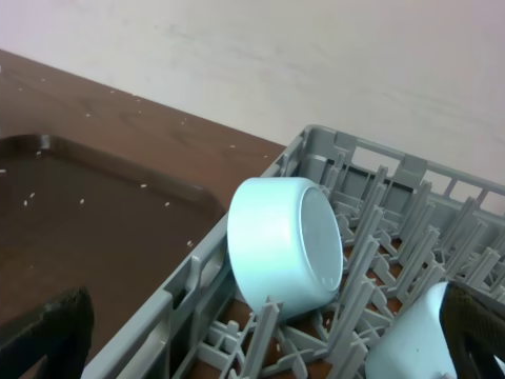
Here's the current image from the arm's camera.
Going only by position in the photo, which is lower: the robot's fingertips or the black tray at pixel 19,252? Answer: The robot's fingertips are lower in the photo.
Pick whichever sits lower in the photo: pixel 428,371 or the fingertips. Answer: Pixel 428,371 is lower in the photo.
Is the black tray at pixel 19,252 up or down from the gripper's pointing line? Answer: To aim directly at the black tray at pixel 19,252, the end effector must shift, in its own frame, down.
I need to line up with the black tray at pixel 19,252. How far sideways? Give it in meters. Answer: The left/right displacement of the black tray at pixel 19,252 relative to the tool tip is 0.219 meters to the left.
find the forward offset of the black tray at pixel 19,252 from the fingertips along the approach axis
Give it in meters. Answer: The approach depth from the fingertips to the black tray at pixel 19,252 is about 0.173 meters.
